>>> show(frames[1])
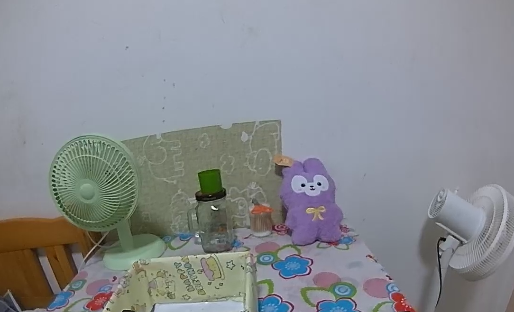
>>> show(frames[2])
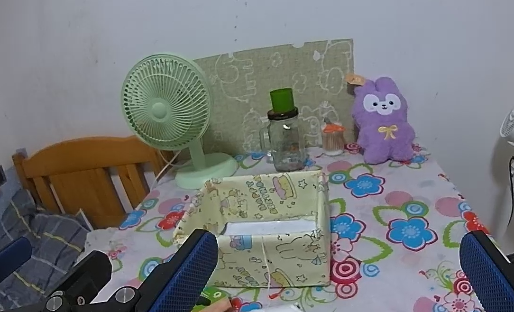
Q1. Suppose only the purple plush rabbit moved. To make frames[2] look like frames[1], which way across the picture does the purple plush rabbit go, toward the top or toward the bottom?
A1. Toward the bottom

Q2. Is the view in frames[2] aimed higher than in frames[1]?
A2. No

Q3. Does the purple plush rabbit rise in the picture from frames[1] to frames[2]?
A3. Yes

